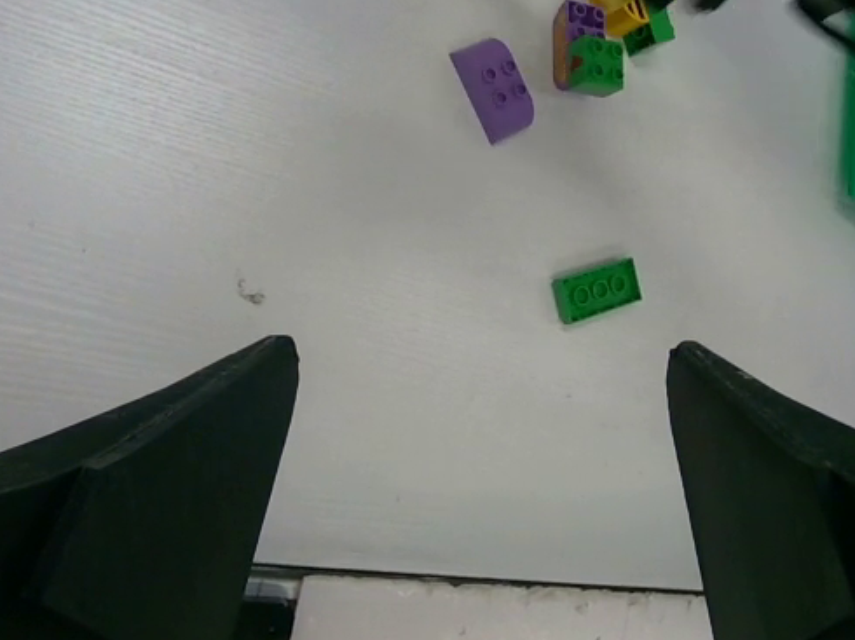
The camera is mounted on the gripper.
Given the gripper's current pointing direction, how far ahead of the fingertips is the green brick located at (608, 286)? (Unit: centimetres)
20.8 cm
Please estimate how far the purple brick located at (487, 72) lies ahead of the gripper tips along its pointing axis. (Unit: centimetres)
28.1 cm
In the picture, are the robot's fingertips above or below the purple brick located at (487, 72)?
below
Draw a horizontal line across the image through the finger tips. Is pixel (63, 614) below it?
yes
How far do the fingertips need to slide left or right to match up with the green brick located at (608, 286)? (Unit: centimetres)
7.6 cm to the right
